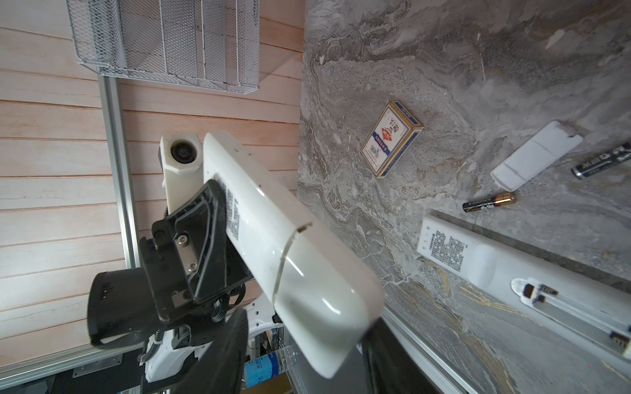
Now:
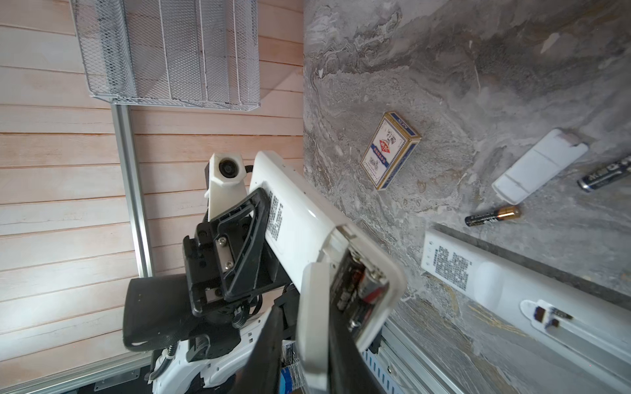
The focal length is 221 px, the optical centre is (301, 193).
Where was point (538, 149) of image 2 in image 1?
[537, 140]
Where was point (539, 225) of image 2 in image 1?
[532, 210]
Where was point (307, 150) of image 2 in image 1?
[303, 138]
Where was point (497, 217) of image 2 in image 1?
[494, 203]
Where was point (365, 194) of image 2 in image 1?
[363, 182]
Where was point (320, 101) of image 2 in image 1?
[319, 89]
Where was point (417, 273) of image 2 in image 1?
[412, 257]
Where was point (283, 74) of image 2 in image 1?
[281, 58]
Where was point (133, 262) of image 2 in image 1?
[119, 245]
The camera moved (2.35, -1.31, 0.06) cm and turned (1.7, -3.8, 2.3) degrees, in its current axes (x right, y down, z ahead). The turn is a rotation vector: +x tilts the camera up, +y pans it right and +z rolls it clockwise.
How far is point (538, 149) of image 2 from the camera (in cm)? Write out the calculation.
In image 1: (537, 140)
Lens distortion: small
Without the rotation = (537, 140) rotated by (-1.7, 3.8, -2.3) degrees = (566, 133)
Disparity in x = 566 - 538 = 28 px
Pixels from centre = 566 - 301 = 265 px
Depth = (focal length × move right - pixels from centre × move ahead) / disparity = (221 × 2.35 - 265 × 0.06) / 28 = (519.35 - 15.9) / 28 = 503.45 / 28 = 18.0 cm
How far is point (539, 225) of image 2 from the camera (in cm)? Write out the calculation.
In image 1: (532, 210)
Lens distortion: small
Without the rotation = (532, 210) rotated by (-1.7, 3.8, -2.3) degrees = (566, 208)
Disparity in x = 566 - 539 = 27 px
Pixels from centre = 566 - 301 = 265 px
Depth = (focal length × move right - pixels from centre × move ahead) / disparity = (221 × 2.35 - 265 × 0.06) / 27 = (519.35 - 15.9) / 27 = 503.45 / 27 = 18.6 cm
